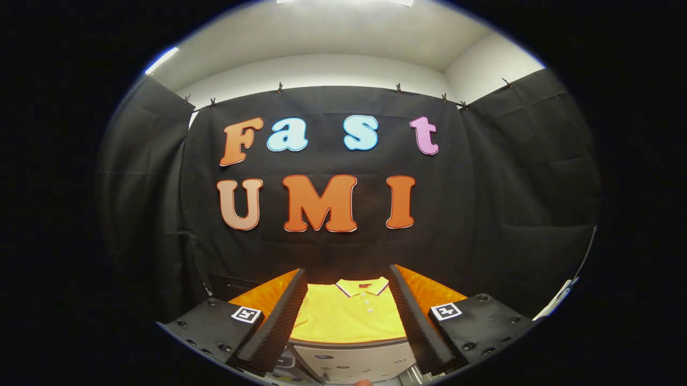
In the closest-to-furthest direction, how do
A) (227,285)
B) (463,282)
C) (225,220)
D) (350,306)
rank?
(350,306) < (227,285) < (225,220) < (463,282)

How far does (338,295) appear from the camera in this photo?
47.9 cm

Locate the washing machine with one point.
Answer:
[353, 358]

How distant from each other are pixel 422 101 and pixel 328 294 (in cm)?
151.1

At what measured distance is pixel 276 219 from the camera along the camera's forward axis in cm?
87.8

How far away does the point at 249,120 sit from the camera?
36.83 inches

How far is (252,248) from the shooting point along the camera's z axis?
2.843ft

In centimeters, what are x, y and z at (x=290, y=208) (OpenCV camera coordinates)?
(-30.3, 5.3, 88.3)

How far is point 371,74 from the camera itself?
1133mm

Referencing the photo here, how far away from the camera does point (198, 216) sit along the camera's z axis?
32.27 inches

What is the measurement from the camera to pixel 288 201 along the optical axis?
885mm

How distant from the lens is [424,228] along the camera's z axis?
960mm

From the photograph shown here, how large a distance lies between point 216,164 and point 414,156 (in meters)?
1.260

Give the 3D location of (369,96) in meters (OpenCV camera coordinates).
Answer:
(0.147, -0.841, 1.031)

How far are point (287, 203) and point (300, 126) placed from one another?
0.532 m

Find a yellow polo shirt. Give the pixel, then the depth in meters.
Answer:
[348, 313], 0.375 meters

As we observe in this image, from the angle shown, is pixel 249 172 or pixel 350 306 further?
pixel 249 172

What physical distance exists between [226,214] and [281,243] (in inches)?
15.67
